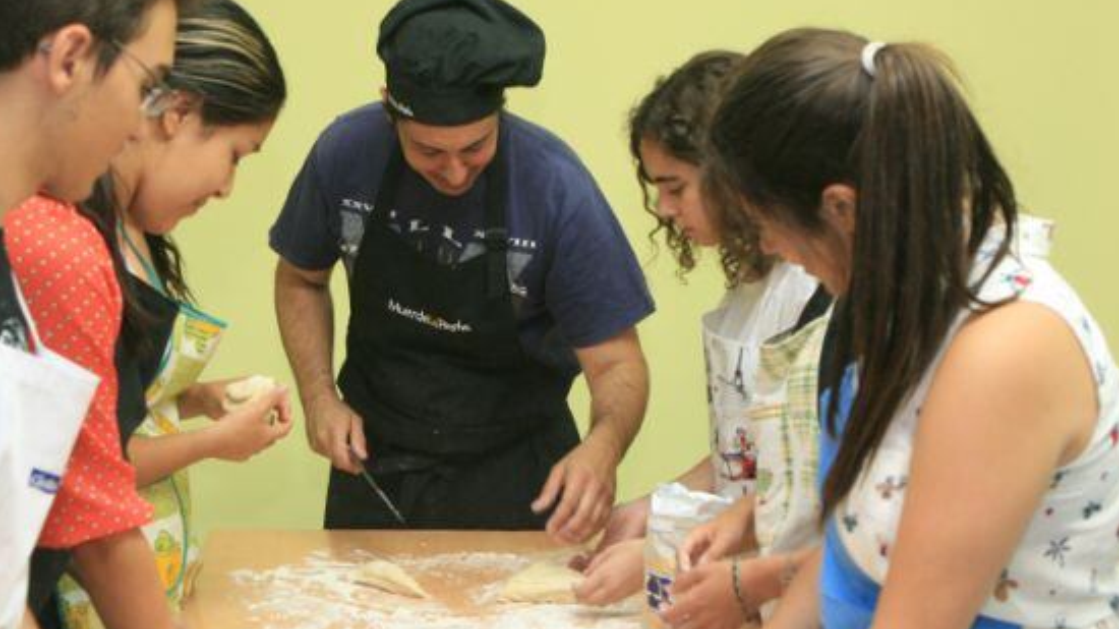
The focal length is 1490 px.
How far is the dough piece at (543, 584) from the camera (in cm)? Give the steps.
Edges: (502, 584), (578, 584)
True size ≈ 11.4 cm
Size in the image = 578 − 502 = 76 px
Distance = focal length × true size ÷ size in the image = 1490 × 11.4 ÷ 76 = 223.5 cm
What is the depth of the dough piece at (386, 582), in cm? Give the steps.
Edges: (353, 574), (430, 596)
True size ≈ 12.0 cm
Size in the image = √((430 − 353)² + (596 − 574)²) = 80 px
Distance = focal length × true size ÷ size in the image = 1490 × 12.0 ÷ 80 = 223.5 cm
